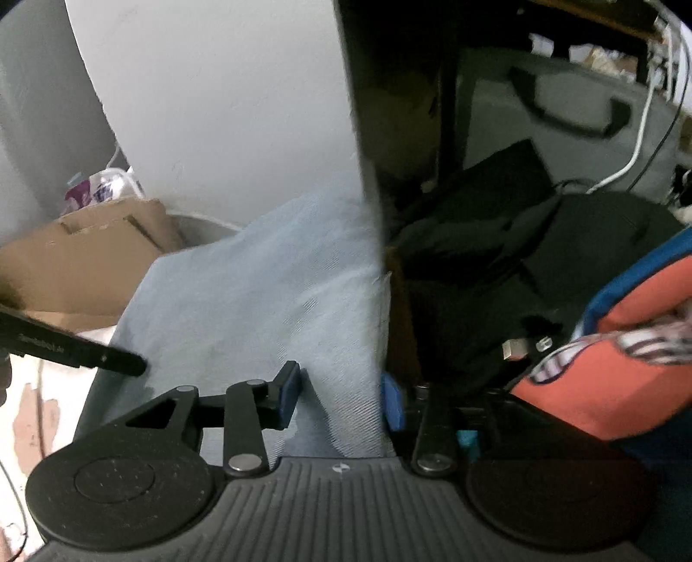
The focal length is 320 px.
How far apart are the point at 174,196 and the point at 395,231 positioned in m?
0.244

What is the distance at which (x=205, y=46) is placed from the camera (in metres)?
0.187

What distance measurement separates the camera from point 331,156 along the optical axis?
0.274 meters

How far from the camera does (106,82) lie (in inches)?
7.57

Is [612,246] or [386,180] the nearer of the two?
[612,246]

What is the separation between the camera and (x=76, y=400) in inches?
14.79

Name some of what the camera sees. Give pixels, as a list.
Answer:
- orange-and-blue garment (614, 368)

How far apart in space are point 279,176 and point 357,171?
2.91 inches

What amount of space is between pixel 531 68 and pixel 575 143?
0.119 m

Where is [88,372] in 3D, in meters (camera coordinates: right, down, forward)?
(-0.434, 0.134, 0.412)

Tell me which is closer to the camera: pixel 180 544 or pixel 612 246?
pixel 180 544

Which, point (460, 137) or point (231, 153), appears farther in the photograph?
point (460, 137)

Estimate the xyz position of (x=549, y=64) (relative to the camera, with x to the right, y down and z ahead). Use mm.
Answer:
(282, -310, 277)

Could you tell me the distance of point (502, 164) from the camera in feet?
1.227

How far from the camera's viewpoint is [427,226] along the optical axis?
318mm

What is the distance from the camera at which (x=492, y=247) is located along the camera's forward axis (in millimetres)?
289

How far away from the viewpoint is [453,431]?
6.7cm

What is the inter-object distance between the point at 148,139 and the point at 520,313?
1.296ft
